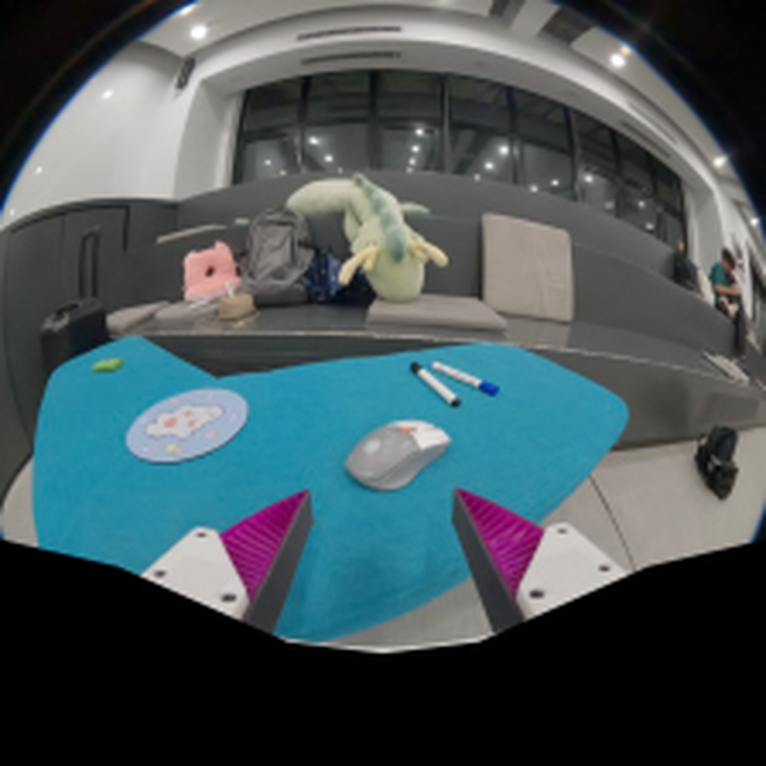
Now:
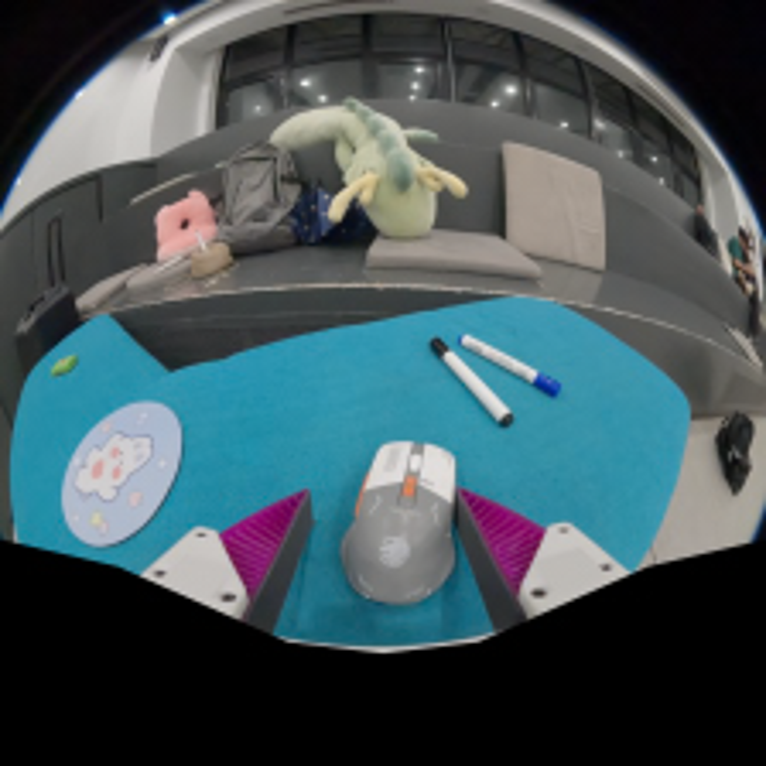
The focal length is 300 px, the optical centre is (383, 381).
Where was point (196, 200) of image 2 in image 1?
[221, 251]
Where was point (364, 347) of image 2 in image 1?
[366, 368]
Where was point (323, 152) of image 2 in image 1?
[333, 221]
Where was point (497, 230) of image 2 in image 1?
[475, 293]
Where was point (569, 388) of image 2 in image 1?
[507, 391]
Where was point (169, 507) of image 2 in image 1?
[236, 438]
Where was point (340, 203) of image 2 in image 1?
[347, 270]
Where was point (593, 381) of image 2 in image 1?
[528, 389]
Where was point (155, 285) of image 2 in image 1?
[185, 320]
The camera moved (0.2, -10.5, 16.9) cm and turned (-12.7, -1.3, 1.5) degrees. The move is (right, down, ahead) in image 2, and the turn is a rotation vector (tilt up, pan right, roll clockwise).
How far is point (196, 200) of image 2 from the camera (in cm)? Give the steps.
Match in image 1: (221, 251)
Lens distortion: too large to triangulate
Depth ≈ 90.2 cm
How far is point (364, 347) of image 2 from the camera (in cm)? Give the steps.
Match in image 1: (366, 368)
Lens distortion: small
Without the rotation = (366, 368) rotated by (12.7, 1.3, -1.5) degrees = (371, 300)
Shift in y = 300 − 347 = -47 px
Pixels from centre = 300 − 381 = -81 px
Depth = (focal length × move down − pixels from centre × move ahead) / shift = (300 × (-10.5) − (-81) × 16.9) / (-47) = (-3150 − (-1368.9)) / (-47) = -1781.1 / (-47) = 37.9 cm
